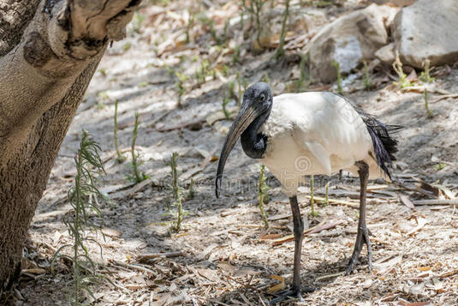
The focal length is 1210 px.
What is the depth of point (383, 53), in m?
13.750
